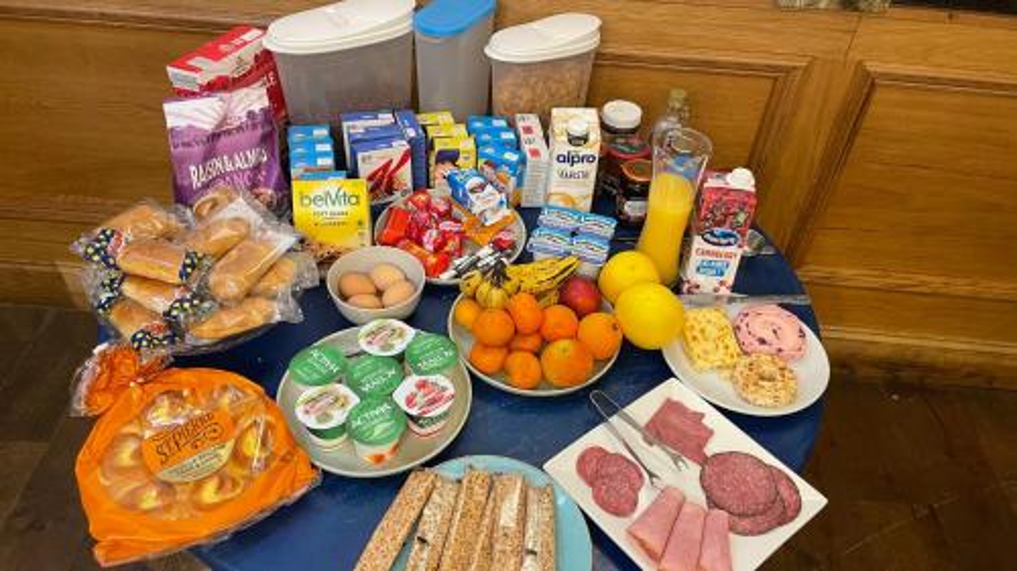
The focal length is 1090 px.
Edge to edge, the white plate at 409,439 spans 0.7 ft.
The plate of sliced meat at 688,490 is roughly 0.7 ft across.
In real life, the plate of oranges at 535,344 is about 0.7 ft long.
